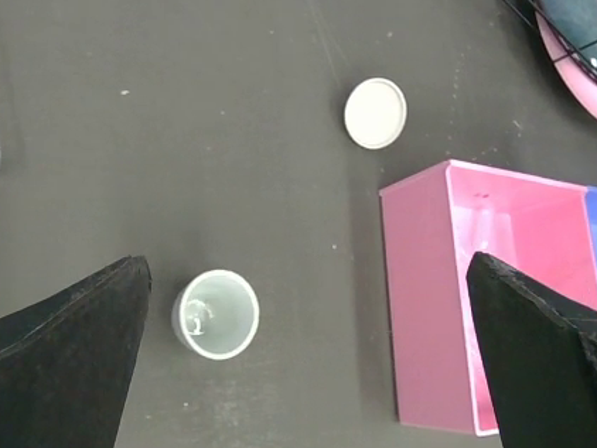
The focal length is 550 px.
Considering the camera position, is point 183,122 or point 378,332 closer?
point 183,122

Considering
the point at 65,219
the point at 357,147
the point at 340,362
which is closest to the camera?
the point at 65,219

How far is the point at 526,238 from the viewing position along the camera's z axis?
468 millimetres

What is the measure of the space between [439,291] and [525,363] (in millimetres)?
248

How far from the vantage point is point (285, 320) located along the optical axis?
0.35 m

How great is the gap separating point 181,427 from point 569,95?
0.52 metres

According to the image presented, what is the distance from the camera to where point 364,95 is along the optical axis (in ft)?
1.33

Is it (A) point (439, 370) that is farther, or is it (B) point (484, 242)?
(B) point (484, 242)

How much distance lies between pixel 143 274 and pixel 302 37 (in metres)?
0.31

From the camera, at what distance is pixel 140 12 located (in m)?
0.35

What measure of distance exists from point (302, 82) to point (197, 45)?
0.08 m

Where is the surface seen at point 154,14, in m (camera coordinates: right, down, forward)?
(-0.093, -0.135, 0.351)

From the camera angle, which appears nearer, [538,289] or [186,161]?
[538,289]

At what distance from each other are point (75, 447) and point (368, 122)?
0.34 metres

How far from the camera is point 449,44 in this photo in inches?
19.63

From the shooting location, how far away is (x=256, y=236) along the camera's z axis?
35.6 cm

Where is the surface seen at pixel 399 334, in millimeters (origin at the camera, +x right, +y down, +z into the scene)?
(70, 76, 384)

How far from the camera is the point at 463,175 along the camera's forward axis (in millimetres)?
375

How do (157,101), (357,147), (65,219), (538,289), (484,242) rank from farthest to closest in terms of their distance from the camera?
(484,242)
(357,147)
(157,101)
(65,219)
(538,289)

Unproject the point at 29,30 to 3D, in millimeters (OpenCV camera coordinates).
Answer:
(-153, -110, 308)

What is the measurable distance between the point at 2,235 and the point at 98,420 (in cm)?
20.0

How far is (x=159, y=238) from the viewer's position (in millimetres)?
323

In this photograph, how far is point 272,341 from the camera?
0.35 metres
